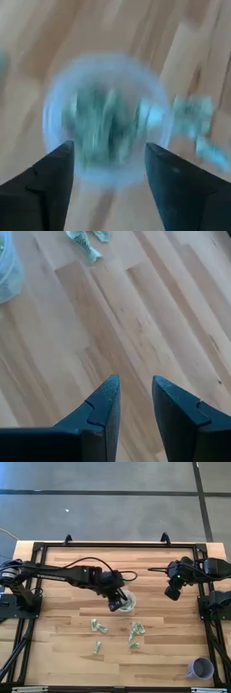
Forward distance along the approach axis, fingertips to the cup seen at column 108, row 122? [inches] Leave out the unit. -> 3.1
